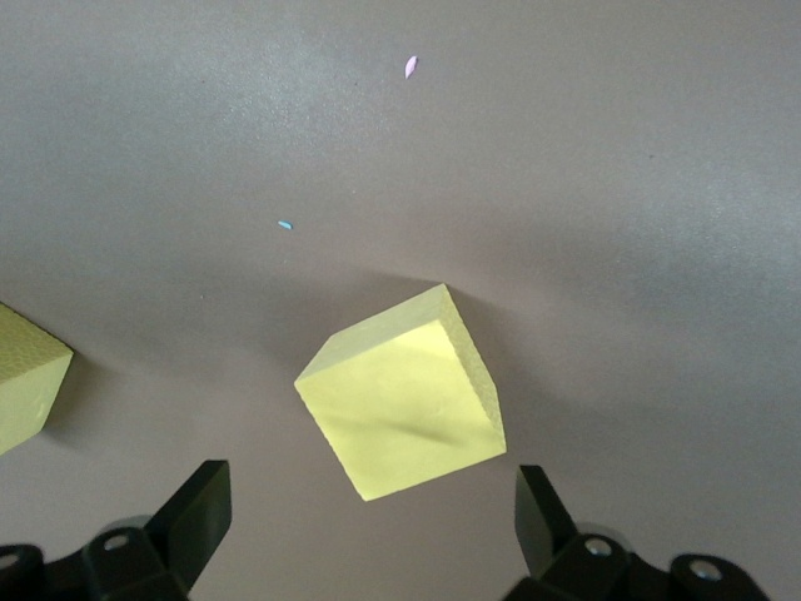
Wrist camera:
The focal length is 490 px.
Input: Measured only along the gripper's pointing direction, how far away from the fingertips is the matte yellow foam cube at (398, 393)?
Output: About 1.0 inches.
Input: Gripper aimed at the matte yellow foam cube at (398, 393), within 0.6 inches? (Y/N)
Output: N.
